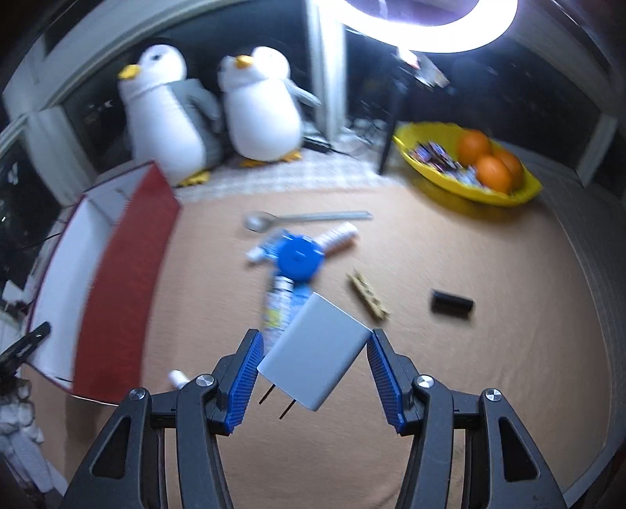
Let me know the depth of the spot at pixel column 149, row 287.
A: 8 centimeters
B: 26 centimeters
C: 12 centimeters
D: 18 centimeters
B
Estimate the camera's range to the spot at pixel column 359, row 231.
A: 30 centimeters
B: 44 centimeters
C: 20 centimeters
A
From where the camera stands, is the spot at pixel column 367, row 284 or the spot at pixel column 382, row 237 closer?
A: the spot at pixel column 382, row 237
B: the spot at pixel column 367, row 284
B
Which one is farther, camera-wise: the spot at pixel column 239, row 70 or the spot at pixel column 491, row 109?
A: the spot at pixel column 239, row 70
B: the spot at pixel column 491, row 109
B
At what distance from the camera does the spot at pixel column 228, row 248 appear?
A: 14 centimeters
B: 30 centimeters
B
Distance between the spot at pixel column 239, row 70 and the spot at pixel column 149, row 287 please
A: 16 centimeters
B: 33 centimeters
B
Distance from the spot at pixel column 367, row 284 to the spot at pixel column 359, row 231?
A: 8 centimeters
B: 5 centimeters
A
